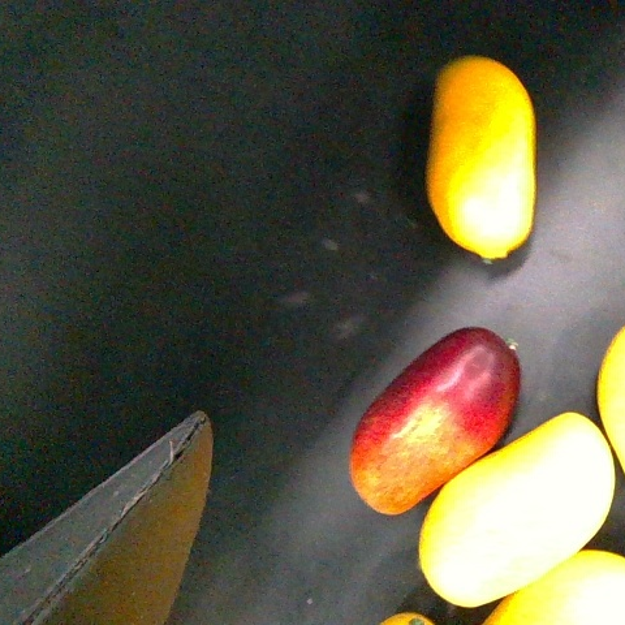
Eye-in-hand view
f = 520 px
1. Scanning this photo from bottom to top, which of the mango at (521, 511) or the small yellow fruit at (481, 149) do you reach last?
The small yellow fruit.
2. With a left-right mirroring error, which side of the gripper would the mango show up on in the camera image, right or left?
Left.
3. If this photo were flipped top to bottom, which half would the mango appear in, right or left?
Right.
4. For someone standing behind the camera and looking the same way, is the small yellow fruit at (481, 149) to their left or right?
Right.
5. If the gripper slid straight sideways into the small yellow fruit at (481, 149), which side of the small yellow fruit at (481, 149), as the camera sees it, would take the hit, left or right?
Left.
